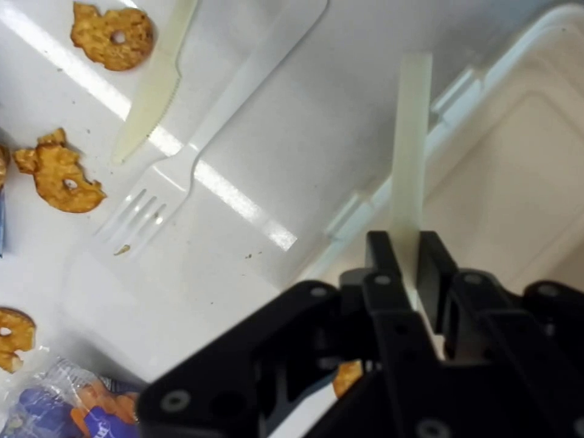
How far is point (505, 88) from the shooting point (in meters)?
0.24

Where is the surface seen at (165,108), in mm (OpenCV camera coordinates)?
(-69, -61, 250)

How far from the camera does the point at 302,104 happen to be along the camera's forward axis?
0.25 metres

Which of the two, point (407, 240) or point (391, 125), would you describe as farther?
point (391, 125)

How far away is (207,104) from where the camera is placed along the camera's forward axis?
0.25 m

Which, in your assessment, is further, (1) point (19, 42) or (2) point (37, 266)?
(2) point (37, 266)

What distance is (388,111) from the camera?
25.0 cm

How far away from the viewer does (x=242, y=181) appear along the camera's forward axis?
260 millimetres

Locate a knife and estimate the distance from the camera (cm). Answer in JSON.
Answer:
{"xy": [151, 100], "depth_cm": 24.8}

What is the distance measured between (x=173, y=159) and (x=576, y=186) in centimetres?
23.6

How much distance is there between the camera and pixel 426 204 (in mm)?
262

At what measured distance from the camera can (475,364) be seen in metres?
0.10

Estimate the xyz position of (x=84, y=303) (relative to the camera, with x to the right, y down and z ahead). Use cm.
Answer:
(-12.6, 5.2, 28.1)

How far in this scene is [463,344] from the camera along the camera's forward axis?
0.12 metres

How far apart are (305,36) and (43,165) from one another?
159 mm

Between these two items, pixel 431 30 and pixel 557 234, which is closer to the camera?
pixel 431 30

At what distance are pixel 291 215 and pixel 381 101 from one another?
0.08 m

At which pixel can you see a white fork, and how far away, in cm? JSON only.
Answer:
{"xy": [218, 115], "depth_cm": 25.1}

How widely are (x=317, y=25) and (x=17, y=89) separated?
164mm
